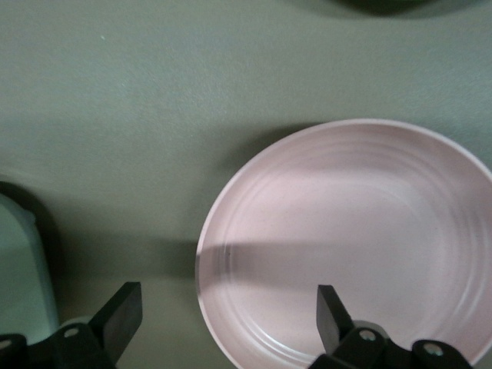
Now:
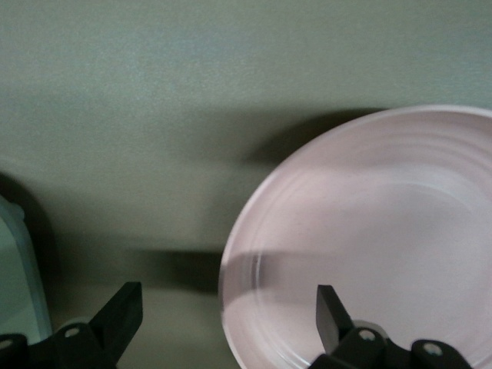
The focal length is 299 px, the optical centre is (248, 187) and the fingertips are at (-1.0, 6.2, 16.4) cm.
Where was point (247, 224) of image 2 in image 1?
[217, 220]
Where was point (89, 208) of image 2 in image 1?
[89, 212]
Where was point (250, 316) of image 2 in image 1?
[226, 302]
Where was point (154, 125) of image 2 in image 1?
[141, 142]
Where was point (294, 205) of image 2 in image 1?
[257, 204]
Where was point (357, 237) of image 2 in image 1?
[314, 231]
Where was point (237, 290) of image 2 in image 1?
[213, 278]
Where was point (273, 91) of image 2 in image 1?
[236, 111]
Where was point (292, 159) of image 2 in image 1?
[249, 164]
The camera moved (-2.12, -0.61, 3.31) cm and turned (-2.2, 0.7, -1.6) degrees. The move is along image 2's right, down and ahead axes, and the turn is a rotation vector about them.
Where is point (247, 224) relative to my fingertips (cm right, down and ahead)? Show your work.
In image 1: (217, 220)
Lens distortion: small
Without the rotation = (217, 220) rotated by (2.2, -0.7, 1.6) degrees = (213, 208)
Shift in x = 213 − 247 = -34 px
Pixels from centre = 213 − 248 = -35 px
Depth = (focal length × move right − pixels from centre × move ahead) ÷ shift = (299 × (-2.12) − (-35) × 3.31) ÷ (-34) = (-633.88 − (-115.85)) ÷ (-34) = -518.03 ÷ (-34) = 15.2 cm
Right of the camera = (x − centre x) × depth ÷ focal length = (247 − 248) × 15.2 ÷ 299 = -0.1 cm
Down from the camera = (y − centre y) × depth ÷ focal length = (224 − 187) × 15.2 ÷ 299 = 1.9 cm
From the fingertips = (right, down, depth) − fingertips = (-0.1, 1.9, 15.2) − (-1.0, 6.2, 16.4) = (0.9, -4.3, -1.2) cm
Between the fingers? no
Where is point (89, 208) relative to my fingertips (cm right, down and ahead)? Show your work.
In image 1: (89, 212)
Lens distortion: small
Without the rotation = (89, 212) rotated by (2.2, -0.7, 1.6) degrees = (84, 196)
Shift in y = 196 − 208 = -12 px
Pixels from centre = 196 − 187 = 9 px
Depth = (focal length × move down − pixels from centre × move ahead) ÷ shift = (299 × (-0.61) − 9 × 3.31) ÷ (-12) = (-182.39 − 29.79) ÷ (-12) = -212.18 ÷ (-12) = 17.7 cm
Right of the camera = (x − centre x) × depth ÷ focal length = (89 − 248) × 17.7 ÷ 299 = -9.4 cm
Down from the camera = (y − centre y) × depth ÷ focal length = (208 − 187) × 17.7 ÷ 299 = 1.2 cm
From the fingertips = (right, down, depth) − fingertips = (-9.4, 1.2, 17.7) − (-1.0, 6.2, 16.4) = (-8.4, -5.0, 1.3) cm
Between the fingers? no
